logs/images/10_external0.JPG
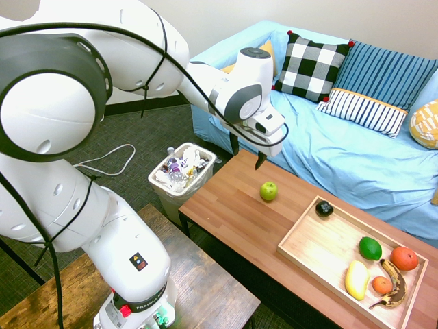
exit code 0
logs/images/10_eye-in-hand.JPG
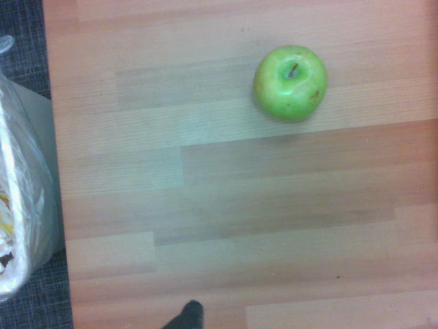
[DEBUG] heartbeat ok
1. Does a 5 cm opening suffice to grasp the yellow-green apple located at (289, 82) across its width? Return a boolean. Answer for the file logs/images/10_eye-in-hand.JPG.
false
